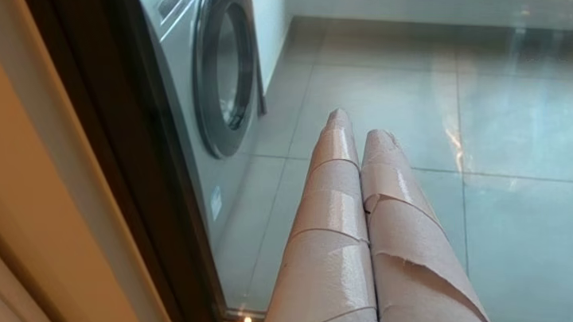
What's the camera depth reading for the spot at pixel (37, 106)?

~24.3 inches.

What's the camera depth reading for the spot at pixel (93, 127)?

~28.3 inches.

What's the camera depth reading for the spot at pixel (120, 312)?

~38.1 inches.

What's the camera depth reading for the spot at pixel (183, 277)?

~40.6 inches.

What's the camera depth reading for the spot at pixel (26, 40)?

~23.2 inches.

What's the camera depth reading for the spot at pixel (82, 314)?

~39.6 inches.

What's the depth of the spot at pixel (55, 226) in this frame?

~30.3 inches.

